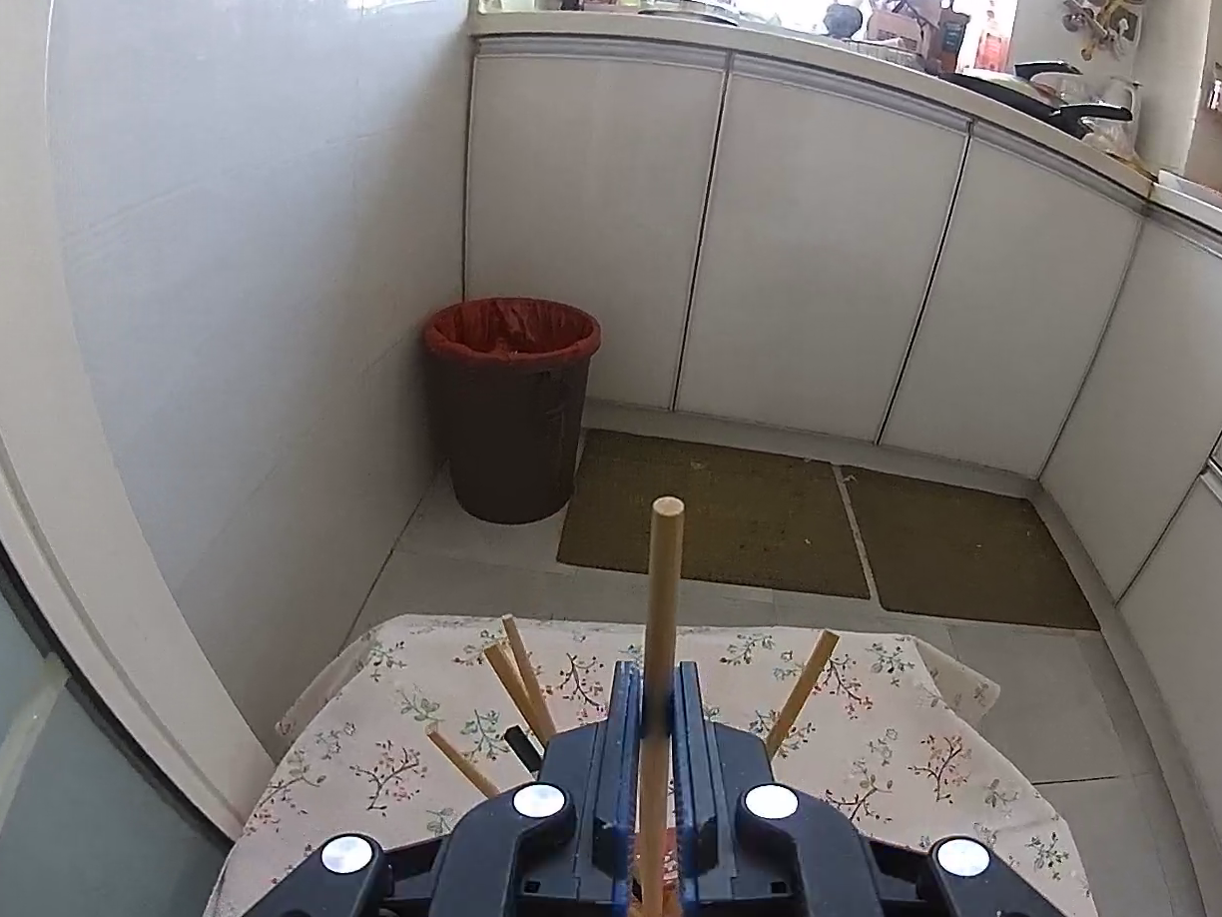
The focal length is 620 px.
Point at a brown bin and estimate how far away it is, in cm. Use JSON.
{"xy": [507, 363], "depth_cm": 76.5}
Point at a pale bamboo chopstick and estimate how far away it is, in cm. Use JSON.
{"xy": [790, 714], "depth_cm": 25.4}
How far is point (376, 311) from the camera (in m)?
0.695
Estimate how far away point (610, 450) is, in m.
1.155
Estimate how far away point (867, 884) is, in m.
0.064
